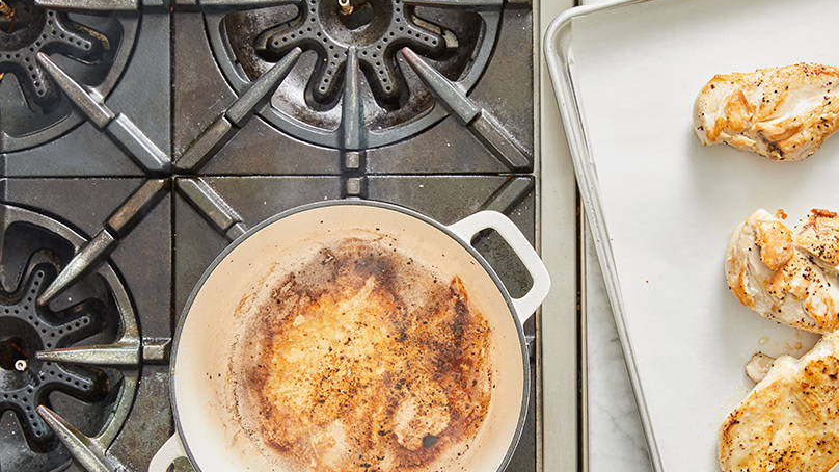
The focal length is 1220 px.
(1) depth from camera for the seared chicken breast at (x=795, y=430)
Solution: about 101.0 cm
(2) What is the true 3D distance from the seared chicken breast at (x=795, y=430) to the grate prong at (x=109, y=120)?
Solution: about 62.6 cm
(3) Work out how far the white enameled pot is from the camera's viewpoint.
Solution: about 103.0 cm
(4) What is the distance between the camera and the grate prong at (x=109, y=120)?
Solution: about 102.0 cm
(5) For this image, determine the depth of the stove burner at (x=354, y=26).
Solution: about 105.2 cm
